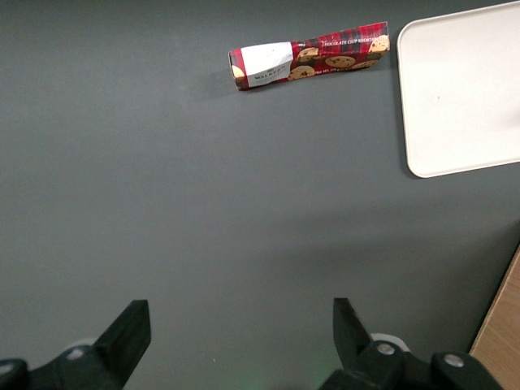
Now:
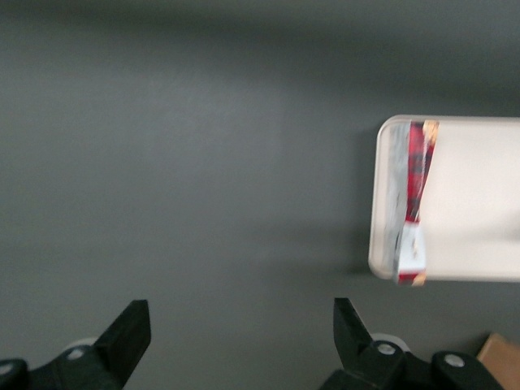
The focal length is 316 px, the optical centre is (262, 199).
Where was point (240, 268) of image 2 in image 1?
[292, 192]
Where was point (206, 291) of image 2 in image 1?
[264, 220]
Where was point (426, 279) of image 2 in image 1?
[466, 169]
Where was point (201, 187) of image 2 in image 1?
[241, 123]
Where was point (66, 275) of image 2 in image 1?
[134, 230]
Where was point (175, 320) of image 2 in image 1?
[240, 252]
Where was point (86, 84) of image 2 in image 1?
[117, 47]
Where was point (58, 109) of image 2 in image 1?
[96, 76]
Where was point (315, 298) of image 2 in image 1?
[365, 207]
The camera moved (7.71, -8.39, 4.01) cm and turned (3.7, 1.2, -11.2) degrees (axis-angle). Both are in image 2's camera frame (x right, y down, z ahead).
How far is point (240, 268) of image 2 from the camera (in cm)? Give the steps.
In image 1: (292, 192)
Lens distortion: small
With the camera's turn undone = (292, 192) rotated by (-3.7, -1.2, 11.2) degrees = (284, 218)
Shift in y = 218 − 268 = -50 px
Pixels from centre = 218 − 199 = 19 px
Depth = (focal length × move down − pixels from centre × move ahead) ÷ shift = (316 × (-8.39) − 19 × 4.01) ÷ (-50) = (-2651.24 − 76.19) ÷ (-50) = -2727.43 ÷ (-50) = 54.5 cm
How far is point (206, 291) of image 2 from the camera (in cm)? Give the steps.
In image 1: (264, 220)
Lens distortion: small
With the camera's turn undone = (264, 220) rotated by (-3.7, -1.2, 11.2) degrees = (251, 240)
Shift in y = 240 − 291 = -51 px
Pixels from centre = 240 − 199 = 41 px
Depth = (focal length × move down − pixels from centre × move ahead) ÷ shift = (316 × (-8.39) − 41 × 4.01) ÷ (-51) = (-2651.24 − 164.41) ÷ (-51) = -2815.65 ÷ (-51) = 55.2 cm
